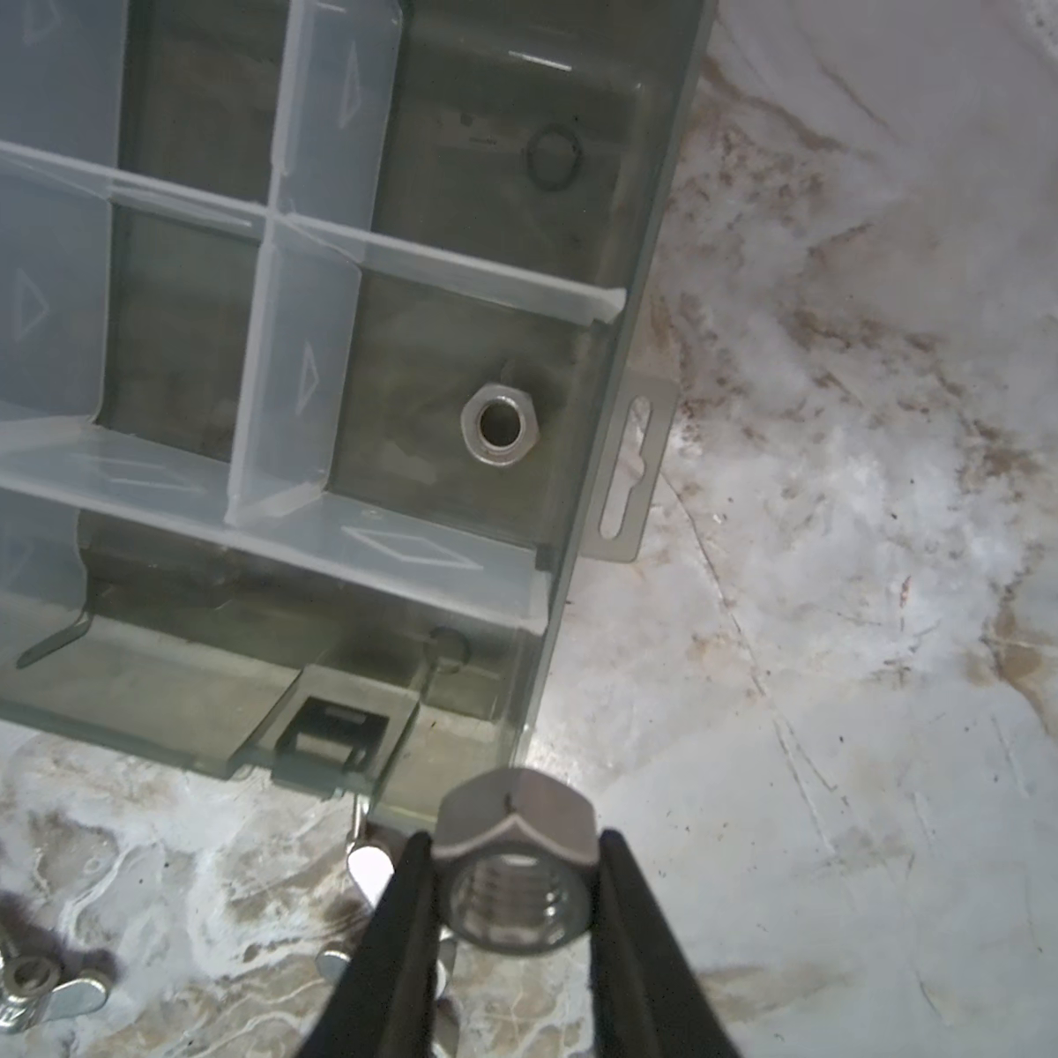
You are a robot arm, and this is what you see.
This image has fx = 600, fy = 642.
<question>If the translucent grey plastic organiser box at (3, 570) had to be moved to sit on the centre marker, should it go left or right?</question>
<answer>Right</answer>
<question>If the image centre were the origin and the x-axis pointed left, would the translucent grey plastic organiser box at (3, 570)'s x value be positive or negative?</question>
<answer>Positive</answer>
